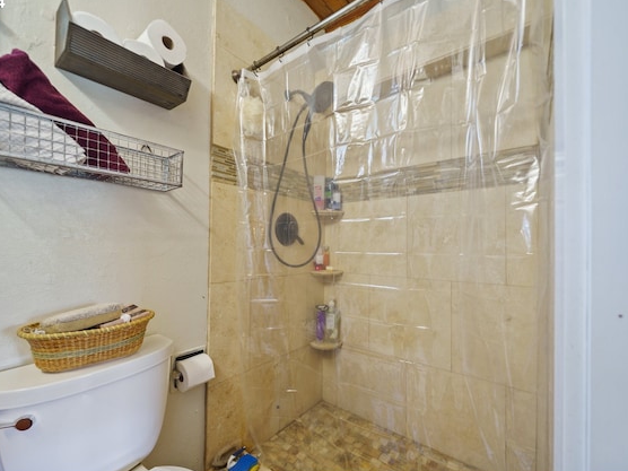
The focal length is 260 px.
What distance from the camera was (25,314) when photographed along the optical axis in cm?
71

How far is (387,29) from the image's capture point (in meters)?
0.95

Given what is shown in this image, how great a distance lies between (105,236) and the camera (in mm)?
853

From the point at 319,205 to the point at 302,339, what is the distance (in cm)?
70

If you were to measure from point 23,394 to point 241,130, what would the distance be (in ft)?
3.59

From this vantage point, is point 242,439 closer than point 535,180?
No

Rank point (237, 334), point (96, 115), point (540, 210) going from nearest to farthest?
point (540, 210) < point (96, 115) < point (237, 334)

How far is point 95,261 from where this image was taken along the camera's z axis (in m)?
0.83

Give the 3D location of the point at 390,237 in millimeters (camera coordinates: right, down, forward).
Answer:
(353, 10, 1203)

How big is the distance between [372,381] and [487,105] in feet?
4.08

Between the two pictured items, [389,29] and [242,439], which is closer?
[389,29]

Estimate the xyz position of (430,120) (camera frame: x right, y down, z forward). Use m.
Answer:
(0.44, -0.43, 0.98)

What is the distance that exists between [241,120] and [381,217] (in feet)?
2.60

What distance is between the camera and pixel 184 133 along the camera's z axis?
106cm

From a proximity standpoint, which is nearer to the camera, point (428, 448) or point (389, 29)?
point (389, 29)

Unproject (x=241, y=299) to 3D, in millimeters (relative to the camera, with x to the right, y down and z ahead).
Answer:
(-342, 302, 1229)

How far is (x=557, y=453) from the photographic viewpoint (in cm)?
39

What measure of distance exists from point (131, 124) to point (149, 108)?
0.10 m

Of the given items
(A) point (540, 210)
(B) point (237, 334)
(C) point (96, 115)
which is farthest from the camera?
(B) point (237, 334)

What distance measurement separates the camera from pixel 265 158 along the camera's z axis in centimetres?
126

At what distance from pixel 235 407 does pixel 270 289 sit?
56cm

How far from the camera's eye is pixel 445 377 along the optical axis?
3.62ft

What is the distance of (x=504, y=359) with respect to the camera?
845mm
